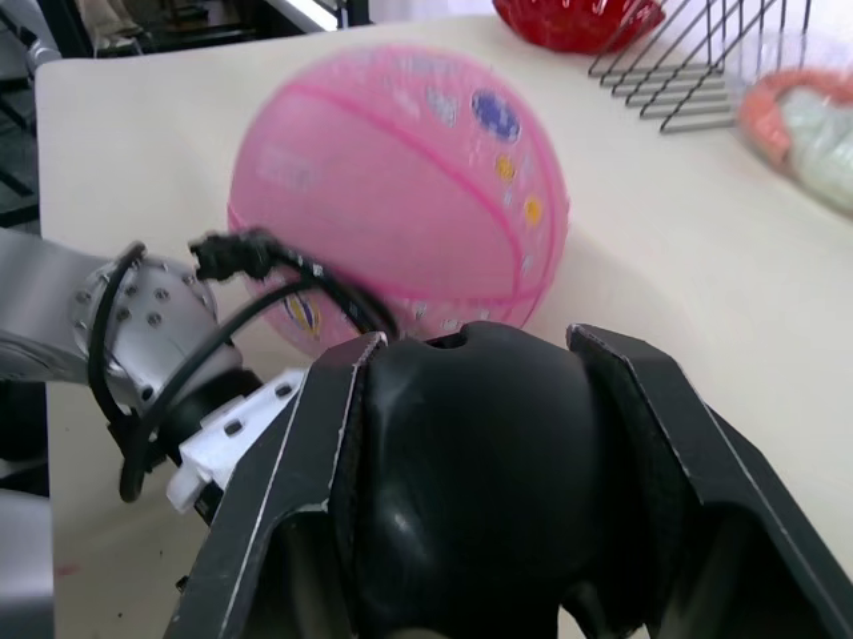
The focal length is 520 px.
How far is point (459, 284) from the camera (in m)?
0.233
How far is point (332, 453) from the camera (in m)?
0.062
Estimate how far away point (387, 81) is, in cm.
23.1
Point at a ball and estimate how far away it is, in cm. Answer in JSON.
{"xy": [395, 163], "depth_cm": 21.9}
